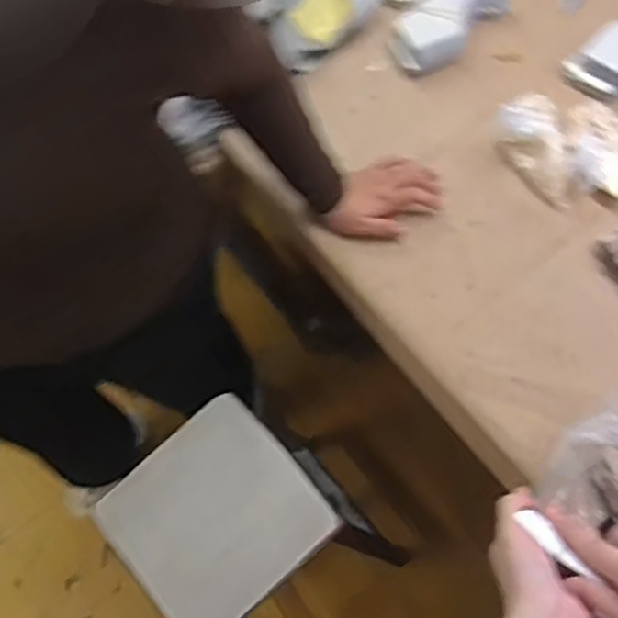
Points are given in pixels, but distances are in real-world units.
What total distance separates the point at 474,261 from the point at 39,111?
0.500 m

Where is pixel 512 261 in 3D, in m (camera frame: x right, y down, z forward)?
(0.251, -0.059, 0.867)

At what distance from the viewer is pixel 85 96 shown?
0.801 meters

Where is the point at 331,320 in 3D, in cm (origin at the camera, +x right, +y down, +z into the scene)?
(5.1, 2.6, 155.3)

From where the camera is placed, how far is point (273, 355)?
5.272 feet

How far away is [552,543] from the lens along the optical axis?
49.9cm

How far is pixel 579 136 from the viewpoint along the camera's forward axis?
0.867m

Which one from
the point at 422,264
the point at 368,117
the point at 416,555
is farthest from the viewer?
the point at 416,555

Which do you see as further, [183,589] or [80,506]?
[80,506]

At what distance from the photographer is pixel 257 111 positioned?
2.771 ft

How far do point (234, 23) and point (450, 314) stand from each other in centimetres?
39.7

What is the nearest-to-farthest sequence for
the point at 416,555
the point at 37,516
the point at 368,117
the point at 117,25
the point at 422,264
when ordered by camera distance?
the point at 117,25 < the point at 422,264 < the point at 368,117 < the point at 416,555 < the point at 37,516

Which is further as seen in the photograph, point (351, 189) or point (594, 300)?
point (351, 189)

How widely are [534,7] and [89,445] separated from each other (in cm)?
107.9

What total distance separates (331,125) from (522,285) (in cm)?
34.1

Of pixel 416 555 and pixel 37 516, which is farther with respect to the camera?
pixel 37 516

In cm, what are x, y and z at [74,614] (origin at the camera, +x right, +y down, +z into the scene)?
(-45.2, 60.2, 149.2)

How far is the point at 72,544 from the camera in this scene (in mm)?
1581

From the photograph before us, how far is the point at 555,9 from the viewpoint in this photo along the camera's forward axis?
0.993 meters

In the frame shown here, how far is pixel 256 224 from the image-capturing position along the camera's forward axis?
1583mm

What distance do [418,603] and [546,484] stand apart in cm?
77.5

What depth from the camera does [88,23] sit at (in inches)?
30.73

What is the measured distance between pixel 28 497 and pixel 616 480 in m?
1.332
